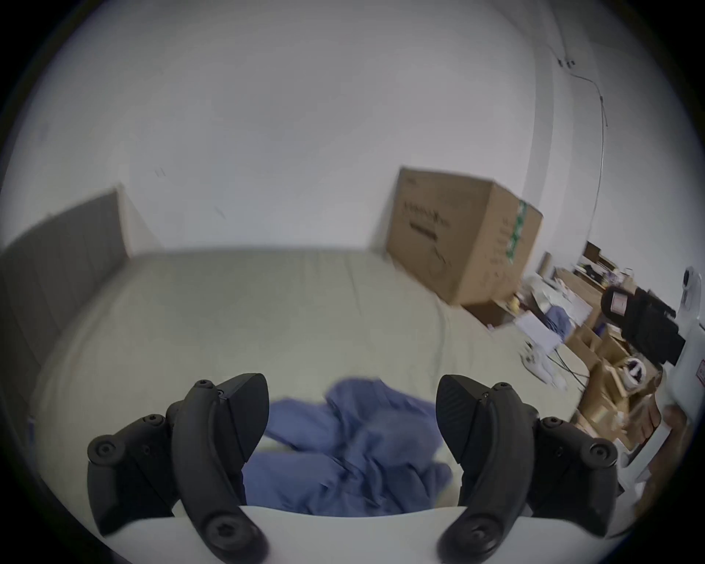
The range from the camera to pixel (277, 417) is 12.0 inches.
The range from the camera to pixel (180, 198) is 28.5 inches.
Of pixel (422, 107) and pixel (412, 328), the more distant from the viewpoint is pixel (422, 107).
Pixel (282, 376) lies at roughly 15.3 inches from the camera.
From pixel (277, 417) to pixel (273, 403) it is 1.2 inches.
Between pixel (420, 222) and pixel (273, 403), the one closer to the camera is pixel (273, 403).
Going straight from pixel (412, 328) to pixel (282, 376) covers 15.5 inches.
